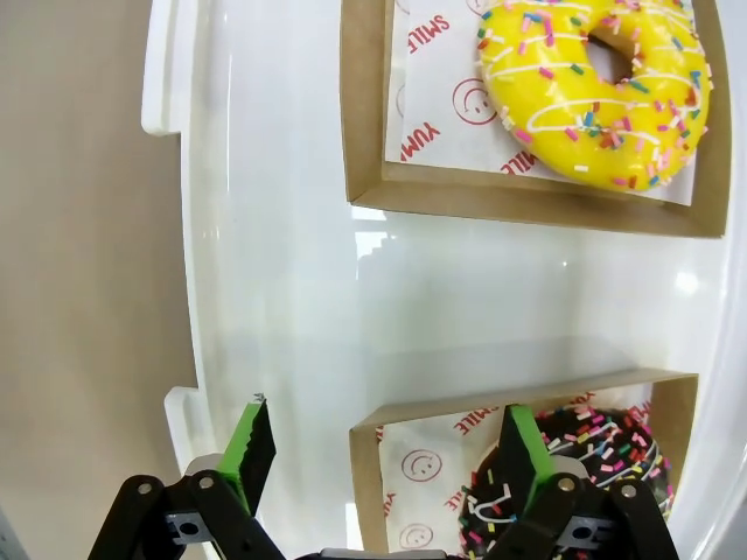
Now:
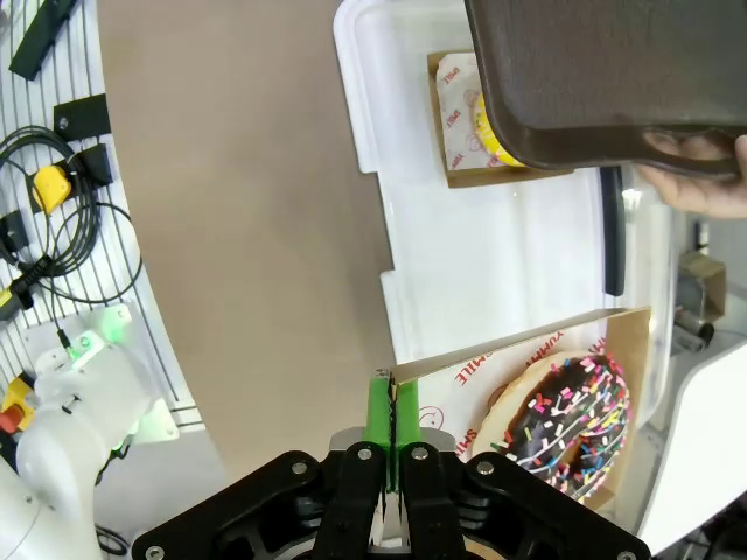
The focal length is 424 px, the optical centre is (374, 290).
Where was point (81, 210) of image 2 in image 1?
out of view
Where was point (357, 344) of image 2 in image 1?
hidden
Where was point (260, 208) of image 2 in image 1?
[24, 195]
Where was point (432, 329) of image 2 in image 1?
[301, 515]
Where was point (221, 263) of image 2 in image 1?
out of view
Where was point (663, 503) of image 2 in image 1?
out of view
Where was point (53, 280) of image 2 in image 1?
out of view
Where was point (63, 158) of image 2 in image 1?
out of view
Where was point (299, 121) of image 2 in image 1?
[102, 33]
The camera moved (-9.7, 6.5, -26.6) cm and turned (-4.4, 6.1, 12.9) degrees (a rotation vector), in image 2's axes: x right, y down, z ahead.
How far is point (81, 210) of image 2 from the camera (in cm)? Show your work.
Match in image 1: out of view, so can't triangulate
Depth: about 49.5 cm
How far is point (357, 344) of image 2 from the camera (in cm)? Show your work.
Match in image 1: hidden, so can't triangulate
Depth: about 46.7 cm
